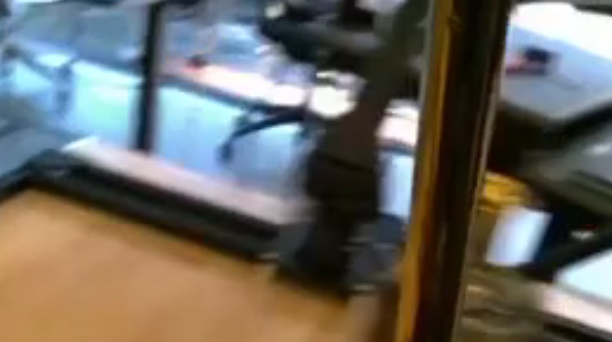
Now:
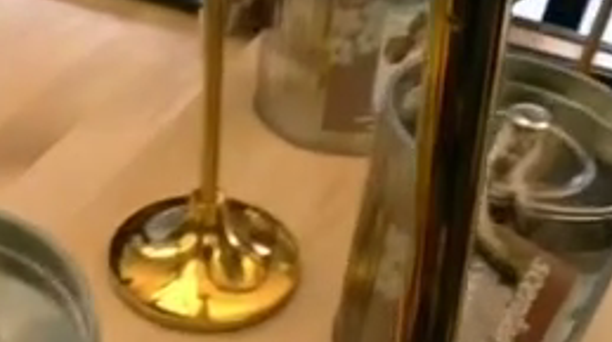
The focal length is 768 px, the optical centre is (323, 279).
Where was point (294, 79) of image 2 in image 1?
out of view
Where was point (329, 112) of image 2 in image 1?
out of view
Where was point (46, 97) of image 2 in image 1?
out of view
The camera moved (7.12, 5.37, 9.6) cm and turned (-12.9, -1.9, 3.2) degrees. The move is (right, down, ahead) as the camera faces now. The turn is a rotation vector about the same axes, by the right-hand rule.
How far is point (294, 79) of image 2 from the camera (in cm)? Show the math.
Match in image 1: out of view, so can't triangulate
Depth by eye: about 32.0 cm
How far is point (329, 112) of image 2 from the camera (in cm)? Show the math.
Match in image 1: out of view, so can't triangulate
Depth by eye: about 32.3 cm
